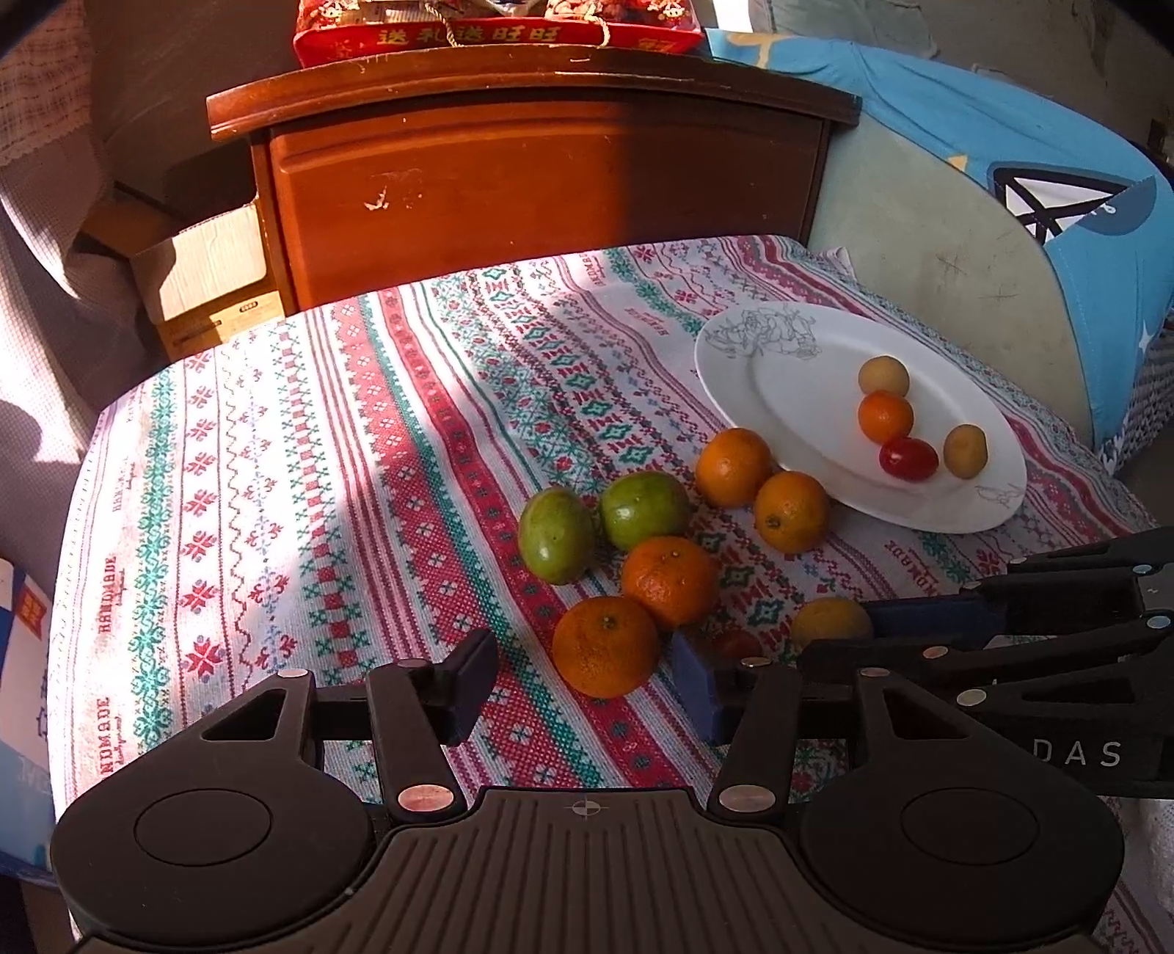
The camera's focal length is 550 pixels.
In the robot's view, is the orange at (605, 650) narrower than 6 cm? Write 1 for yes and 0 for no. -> 1
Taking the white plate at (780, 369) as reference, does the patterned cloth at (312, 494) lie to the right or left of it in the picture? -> left
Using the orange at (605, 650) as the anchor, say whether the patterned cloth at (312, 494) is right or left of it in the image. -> left
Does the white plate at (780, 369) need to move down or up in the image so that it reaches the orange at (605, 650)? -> down
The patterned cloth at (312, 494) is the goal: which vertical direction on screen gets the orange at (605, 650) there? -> up
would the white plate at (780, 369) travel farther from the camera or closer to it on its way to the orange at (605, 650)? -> closer
